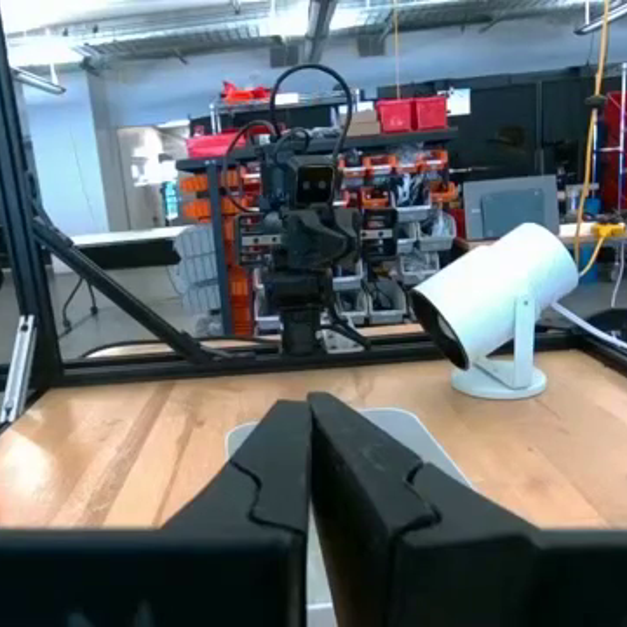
- Does the white cylinder at pixel (x=464, y=307) measure wider than 21 cm across?
- No
- What's the distance from my viewpoint to the white cylinder at pixel (x=464, y=307) in cm?
- 58.9 cm, roughly.
- From end to end, how long is the white cylinder at pixel (x=464, y=307) in cm?
- Estimated 16.9 cm.
